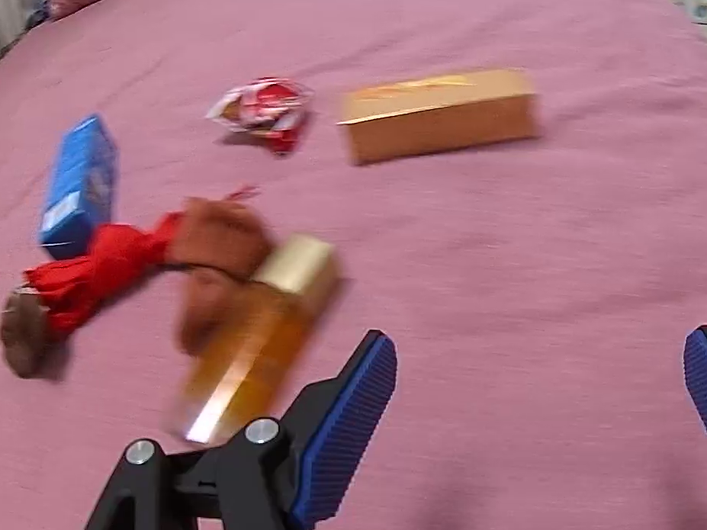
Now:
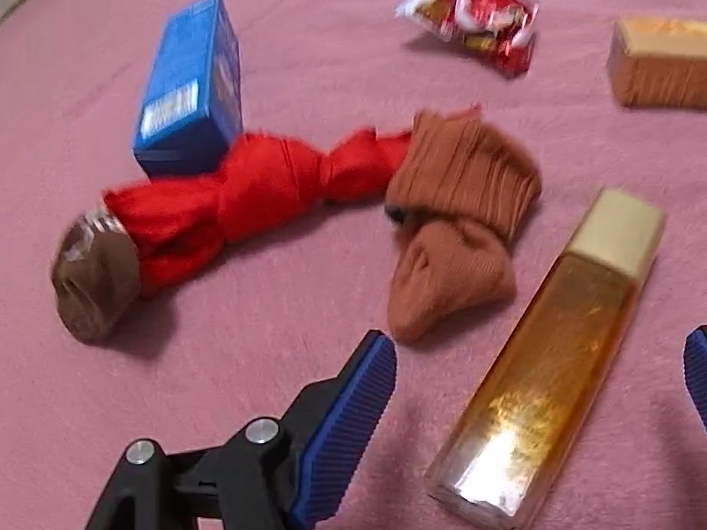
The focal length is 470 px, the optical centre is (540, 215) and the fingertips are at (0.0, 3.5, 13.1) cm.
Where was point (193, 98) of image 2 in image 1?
[74, 203]
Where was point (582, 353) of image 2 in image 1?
[254, 351]
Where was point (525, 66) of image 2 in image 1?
[294, 143]
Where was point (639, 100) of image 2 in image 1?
[371, 156]
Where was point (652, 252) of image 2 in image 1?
[325, 277]
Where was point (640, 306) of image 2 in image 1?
[324, 317]
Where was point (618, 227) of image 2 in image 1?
[294, 262]
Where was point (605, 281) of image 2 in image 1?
[275, 300]
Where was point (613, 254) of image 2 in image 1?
[283, 281]
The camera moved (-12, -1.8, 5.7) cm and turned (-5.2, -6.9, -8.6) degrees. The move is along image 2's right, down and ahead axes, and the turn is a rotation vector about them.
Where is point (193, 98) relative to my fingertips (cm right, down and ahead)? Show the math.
In image 1: (74, 203)
Lens distortion: too large to triangulate
Depth ≈ 17.0 cm
Right of the camera ≈ -16.2 cm
Down from the camera ≈ -5.4 cm
From the fingertips = (right, down, depth) - fingertips = (-16.2, -5.4, 17.0) - (0.0, 3.5, 13.1) = (-16.2, -8.9, 3.9) cm
Between the fingers? no
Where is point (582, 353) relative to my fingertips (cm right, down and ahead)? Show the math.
In image 1: (254, 351)
Lens distortion: too large to triangulate
Depth ≈ 13.1 cm
Right of the camera ≈ 1.2 cm
Down from the camera ≈ 4.0 cm
From the fingertips = (right, down, depth) - fingertips = (1.2, 4.0, 13.1) - (0.0, 3.5, 13.1) = (1.2, 0.5, 0.0) cm
Between the fingers? yes
